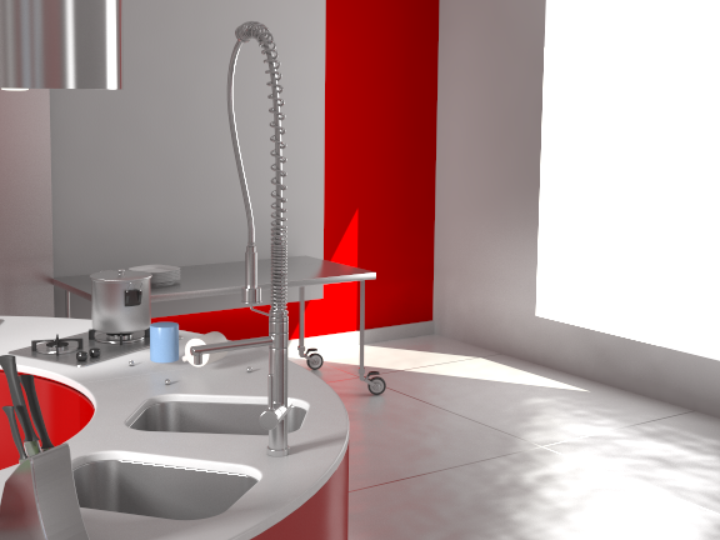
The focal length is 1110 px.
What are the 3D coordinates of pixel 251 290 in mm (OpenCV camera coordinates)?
(-236, 45, 2418)

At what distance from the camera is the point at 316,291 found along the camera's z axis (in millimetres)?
6717

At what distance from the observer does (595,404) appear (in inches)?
236

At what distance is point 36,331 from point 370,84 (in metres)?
3.98

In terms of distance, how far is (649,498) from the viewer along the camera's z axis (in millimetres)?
4628

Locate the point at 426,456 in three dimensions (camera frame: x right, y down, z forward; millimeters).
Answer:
(305, 852, 5104)

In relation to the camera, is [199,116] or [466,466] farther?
[199,116]

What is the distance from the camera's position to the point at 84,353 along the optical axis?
3148 mm

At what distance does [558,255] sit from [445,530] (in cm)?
296

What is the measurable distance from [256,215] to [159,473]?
4.10 metres

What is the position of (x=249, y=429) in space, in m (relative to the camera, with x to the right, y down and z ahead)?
(-0.28, 0.41, 2.84)

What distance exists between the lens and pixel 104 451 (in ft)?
7.85

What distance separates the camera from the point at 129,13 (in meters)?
5.78

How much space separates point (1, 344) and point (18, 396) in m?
1.59

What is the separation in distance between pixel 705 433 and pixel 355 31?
3232 millimetres

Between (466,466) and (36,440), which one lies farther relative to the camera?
(466,466)

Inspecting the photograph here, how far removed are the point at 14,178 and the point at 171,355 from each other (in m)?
2.78

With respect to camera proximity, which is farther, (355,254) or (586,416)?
(355,254)

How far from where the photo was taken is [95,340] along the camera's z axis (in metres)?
3.40

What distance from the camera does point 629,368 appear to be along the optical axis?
6243 millimetres

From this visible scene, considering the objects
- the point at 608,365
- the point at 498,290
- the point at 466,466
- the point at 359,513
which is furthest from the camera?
the point at 498,290

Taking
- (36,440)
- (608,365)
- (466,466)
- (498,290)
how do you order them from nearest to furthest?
(36,440)
(466,466)
(608,365)
(498,290)

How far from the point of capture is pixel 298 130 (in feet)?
21.3
